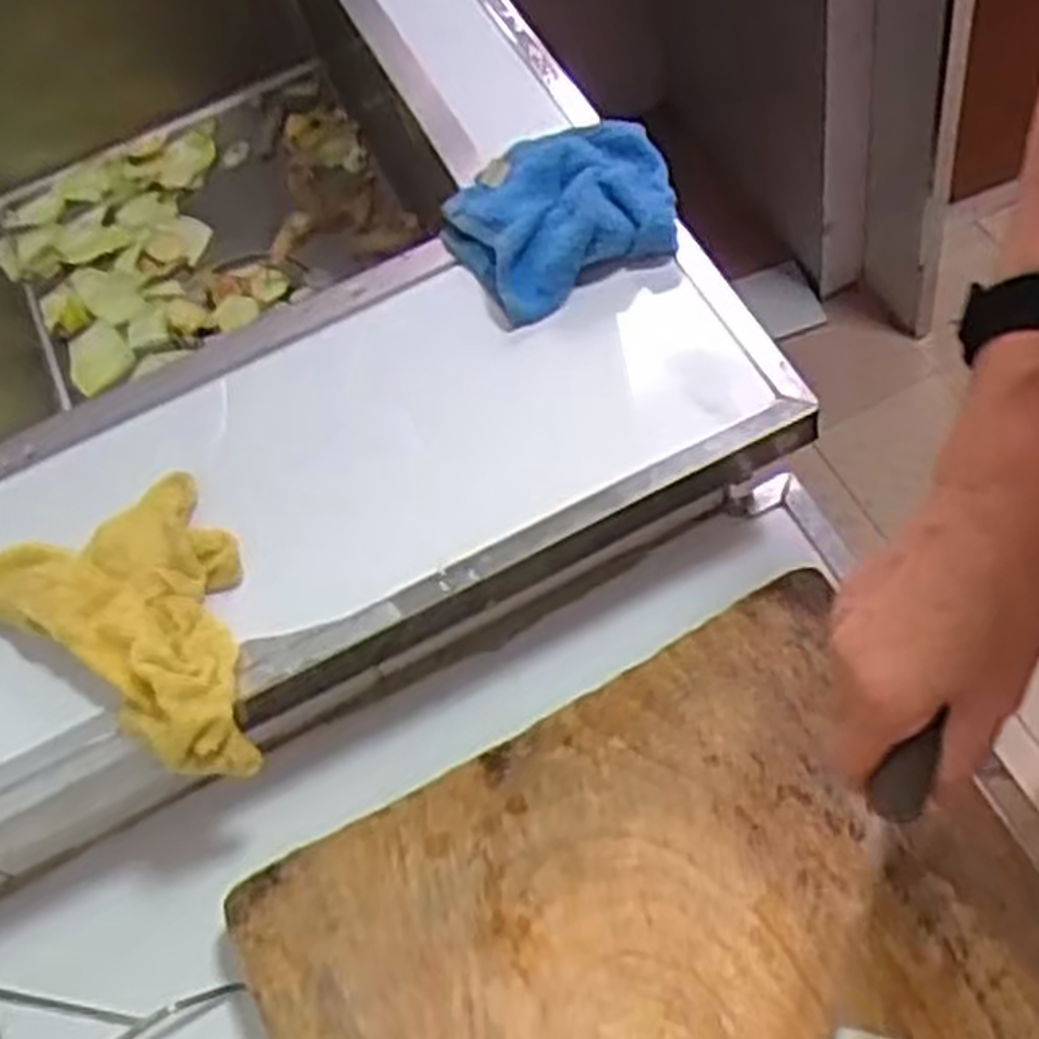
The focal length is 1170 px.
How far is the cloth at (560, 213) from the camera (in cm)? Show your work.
Edge pixels: (457, 260), (665, 162)
Actual size ≈ 11.9 cm
Apparent size = sqrt((665 - 457)^2 + (260 - 162)^2) = 230 px
Depth = focal length * actual size / apparent size = 1170 * 11.9 / 230 = 60.5 cm
